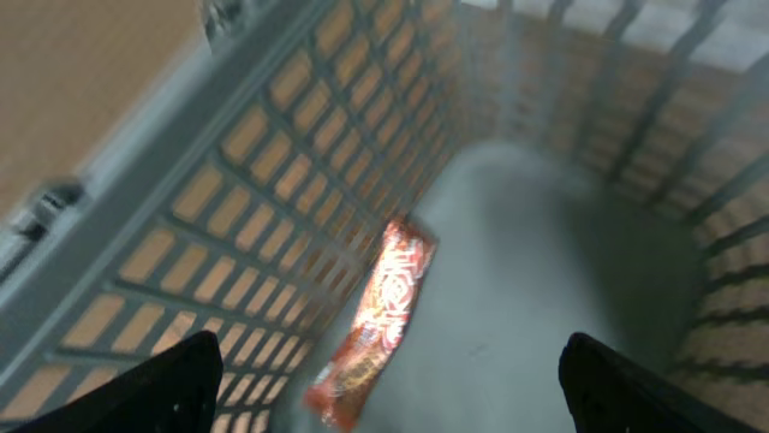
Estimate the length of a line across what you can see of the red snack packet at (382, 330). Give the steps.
True span ≈ 4.3 cm
Endpoints: (356, 317), (400, 339)
Apparent span = √((400 − 356)² + (339 − 317)²) = 49 px
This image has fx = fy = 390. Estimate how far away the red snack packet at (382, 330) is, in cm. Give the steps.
Depth = focal length × true span / apparent span = 390 × 4.3 / 49 = 34.2 cm
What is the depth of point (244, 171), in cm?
20.5
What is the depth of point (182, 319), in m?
0.22
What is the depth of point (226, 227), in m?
0.21
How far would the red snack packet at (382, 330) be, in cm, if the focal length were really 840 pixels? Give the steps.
Depth = focal length × true span / apparent span = 840 × 4.3 / 49 = 73.7 cm
